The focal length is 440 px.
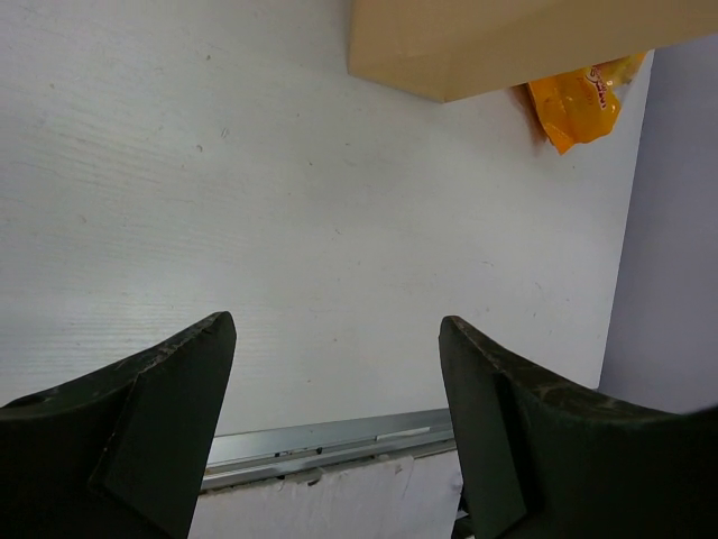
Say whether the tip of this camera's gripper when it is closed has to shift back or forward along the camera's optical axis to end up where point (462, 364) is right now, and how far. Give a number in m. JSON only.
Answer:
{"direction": "back", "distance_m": 0.031}

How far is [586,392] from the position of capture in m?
0.082

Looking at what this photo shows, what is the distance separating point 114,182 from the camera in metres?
0.247

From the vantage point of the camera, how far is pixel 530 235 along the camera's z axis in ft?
1.686

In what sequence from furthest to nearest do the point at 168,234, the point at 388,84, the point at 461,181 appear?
the point at 461,181, the point at 388,84, the point at 168,234

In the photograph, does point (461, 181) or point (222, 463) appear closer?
point (222, 463)

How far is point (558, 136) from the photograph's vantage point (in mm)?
478

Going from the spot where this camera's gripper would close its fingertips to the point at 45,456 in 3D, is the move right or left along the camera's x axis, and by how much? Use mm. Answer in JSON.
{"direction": "left", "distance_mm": 36}

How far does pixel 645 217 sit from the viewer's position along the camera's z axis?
0.705 metres

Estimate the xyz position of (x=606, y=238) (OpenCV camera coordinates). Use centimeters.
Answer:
(37.6, -5.2, 64.2)

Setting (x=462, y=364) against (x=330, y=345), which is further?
(x=330, y=345)

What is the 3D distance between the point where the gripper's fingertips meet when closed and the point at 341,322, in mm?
211

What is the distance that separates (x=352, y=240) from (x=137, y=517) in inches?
11.18

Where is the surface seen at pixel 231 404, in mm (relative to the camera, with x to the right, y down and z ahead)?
(-83, 92, 307)

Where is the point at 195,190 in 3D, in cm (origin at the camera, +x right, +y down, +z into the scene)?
(-9.7, -5.2, 27.5)

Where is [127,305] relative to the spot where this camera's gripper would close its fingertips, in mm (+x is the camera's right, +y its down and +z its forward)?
(-127, 2, 109)

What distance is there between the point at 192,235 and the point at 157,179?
3.9 cm

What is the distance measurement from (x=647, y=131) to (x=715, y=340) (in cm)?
34.1

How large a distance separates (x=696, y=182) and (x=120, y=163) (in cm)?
77.6

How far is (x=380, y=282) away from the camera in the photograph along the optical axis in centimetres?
37.9

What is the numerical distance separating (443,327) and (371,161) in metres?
0.241

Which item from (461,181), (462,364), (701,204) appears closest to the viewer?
(462,364)

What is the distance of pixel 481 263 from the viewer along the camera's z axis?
465 millimetres

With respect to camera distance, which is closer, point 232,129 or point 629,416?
point 629,416

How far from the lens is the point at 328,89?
32.5cm

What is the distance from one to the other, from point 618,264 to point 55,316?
28.71 inches

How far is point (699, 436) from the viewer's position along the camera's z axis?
42 mm
